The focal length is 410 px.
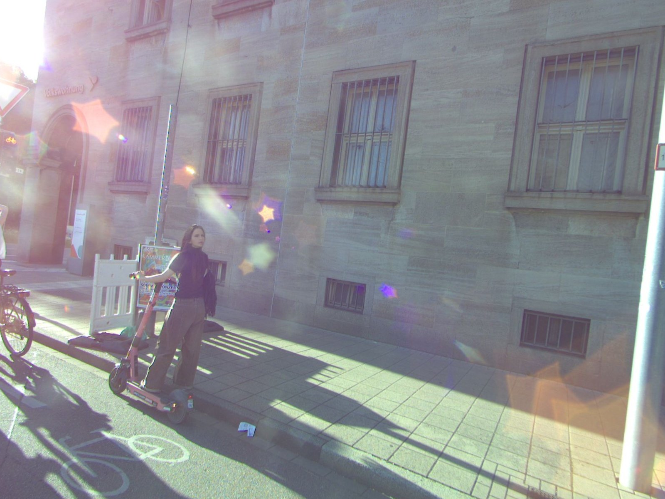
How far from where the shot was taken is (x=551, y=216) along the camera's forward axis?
6.16 metres

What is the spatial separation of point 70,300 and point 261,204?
428 cm

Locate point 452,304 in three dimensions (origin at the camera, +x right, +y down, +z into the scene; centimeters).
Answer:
(191, 85, 668)

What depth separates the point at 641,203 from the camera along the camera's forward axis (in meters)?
5.60

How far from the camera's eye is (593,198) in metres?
5.83

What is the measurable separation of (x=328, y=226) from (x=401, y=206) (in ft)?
4.80

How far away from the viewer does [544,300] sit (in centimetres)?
611

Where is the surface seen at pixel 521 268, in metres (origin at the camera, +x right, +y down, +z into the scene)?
(2.79, 0.28, 6.27)

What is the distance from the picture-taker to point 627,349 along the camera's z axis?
562 cm

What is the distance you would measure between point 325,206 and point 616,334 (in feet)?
16.0

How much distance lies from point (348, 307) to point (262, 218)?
2.63 m

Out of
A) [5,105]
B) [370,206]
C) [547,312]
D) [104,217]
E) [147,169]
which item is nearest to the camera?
[547,312]

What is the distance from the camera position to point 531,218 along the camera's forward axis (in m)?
6.25

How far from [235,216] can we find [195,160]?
1.88m

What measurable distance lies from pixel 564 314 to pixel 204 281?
4973 millimetres

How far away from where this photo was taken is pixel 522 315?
622 cm

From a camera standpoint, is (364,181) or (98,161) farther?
(98,161)

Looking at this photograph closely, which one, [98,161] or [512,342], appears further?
[98,161]

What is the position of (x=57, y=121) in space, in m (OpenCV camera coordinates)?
(-8.89, -3.98, 12.85)

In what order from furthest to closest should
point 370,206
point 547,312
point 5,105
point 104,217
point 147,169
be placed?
point 104,217, point 147,169, point 5,105, point 370,206, point 547,312

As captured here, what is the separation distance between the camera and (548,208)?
609cm

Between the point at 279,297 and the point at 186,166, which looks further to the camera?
the point at 186,166

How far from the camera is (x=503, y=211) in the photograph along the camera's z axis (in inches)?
254
